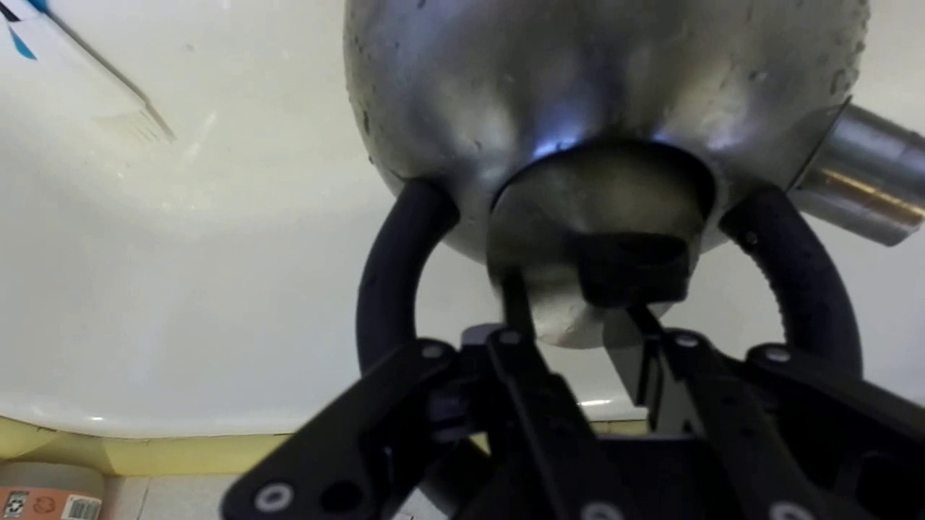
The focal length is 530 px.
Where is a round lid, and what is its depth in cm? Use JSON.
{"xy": [541, 217], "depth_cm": 13.7}
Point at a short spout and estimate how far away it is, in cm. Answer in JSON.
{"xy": [864, 178], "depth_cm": 15.3}
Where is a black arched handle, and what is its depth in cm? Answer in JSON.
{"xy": [393, 282], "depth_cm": 14.1}
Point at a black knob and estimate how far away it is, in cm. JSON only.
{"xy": [636, 270], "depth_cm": 12.9}
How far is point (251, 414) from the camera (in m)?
0.338
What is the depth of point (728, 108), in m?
0.127
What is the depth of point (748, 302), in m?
0.306
